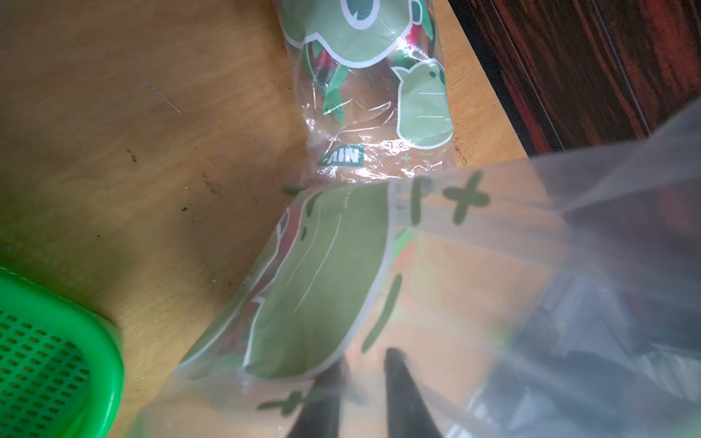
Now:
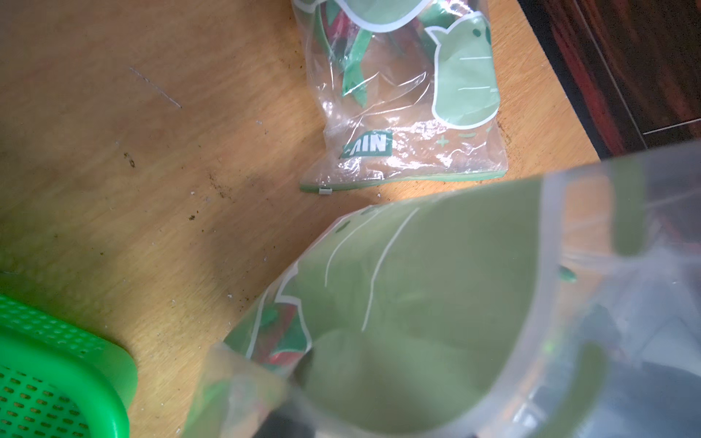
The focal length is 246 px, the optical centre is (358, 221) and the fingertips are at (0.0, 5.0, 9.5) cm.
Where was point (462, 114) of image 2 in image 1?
[422, 136]
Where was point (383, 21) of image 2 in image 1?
[358, 59]
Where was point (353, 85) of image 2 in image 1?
[332, 107]
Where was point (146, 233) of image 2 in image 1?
[142, 219]
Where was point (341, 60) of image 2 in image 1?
[322, 86]
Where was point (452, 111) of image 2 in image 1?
[413, 134]
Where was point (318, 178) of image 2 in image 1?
[299, 181]
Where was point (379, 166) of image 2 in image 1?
[353, 175]
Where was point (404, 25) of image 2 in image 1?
[375, 63]
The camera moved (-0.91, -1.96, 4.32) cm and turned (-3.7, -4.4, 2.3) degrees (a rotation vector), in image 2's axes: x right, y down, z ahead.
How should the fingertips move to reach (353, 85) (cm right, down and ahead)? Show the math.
Same point in image 1: (332, 107)
Lens distortion: small
Corrected for the turn = (332, 107) rotated by (3.7, 4.4, -2.3) degrees = (345, 89)
Disparity in x = 345 − 353 = -8 px, too small to triangulate
Depth by eye ≈ 22.4 cm
Right of the camera ≈ -0.5 cm
Down from the camera ≈ -11.6 cm
From the fingertips = (right, down, depth) − fingertips = (-0.5, -11.6, 22.4) − (0.0, 5.0, 9.5) = (-0.5, -16.6, 12.9) cm
If I closed now, would that point be between the fingertips? no
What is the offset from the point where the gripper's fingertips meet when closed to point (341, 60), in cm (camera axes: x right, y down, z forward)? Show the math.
Same point in image 1: (322, 86)
Lens distortion: small
Corrected for the turn = (322, 86) rotated by (3.7, 4.4, -2.3) degrees = (334, 67)
Disparity in x = 334 − 341 = -7 px, too small to triangulate
Depth by eye ≈ 20.7 cm
Right of the camera ≈ -1.5 cm
Down from the camera ≈ -12.8 cm
From the fingertips = (right, down, depth) − fingertips = (-1.5, -12.8, 20.7) − (0.0, 5.0, 9.5) = (-1.5, -17.8, 11.2) cm
If I closed now, would that point be between the fingertips? no
